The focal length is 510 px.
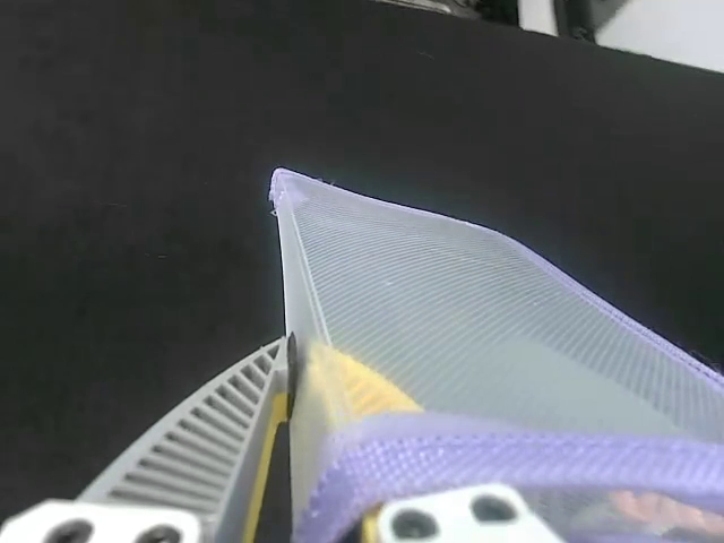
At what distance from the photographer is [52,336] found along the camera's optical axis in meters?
0.285

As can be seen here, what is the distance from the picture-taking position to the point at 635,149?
1.260ft

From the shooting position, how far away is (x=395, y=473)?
0.268 feet

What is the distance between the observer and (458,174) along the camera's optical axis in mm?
355

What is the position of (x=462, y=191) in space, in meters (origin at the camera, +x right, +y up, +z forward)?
(0.077, 0.050, 0.351)

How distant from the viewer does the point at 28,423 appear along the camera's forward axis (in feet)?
0.886

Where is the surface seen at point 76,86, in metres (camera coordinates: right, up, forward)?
(-0.176, 0.114, 0.331)

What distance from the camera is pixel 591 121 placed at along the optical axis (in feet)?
1.265

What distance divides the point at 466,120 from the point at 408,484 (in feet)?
1.078

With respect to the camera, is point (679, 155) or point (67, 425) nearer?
point (67, 425)

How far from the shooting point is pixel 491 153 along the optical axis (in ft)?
1.195

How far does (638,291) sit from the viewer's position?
0.350m

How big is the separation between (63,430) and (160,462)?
22.9cm

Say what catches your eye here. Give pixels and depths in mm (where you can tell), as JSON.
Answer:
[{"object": "pouch", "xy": [475, 338]}, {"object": "table", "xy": [136, 171], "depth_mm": 321}]

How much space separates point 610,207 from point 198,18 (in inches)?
12.53

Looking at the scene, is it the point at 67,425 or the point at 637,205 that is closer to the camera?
the point at 67,425

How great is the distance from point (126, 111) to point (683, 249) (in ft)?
1.283

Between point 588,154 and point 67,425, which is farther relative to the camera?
point 588,154
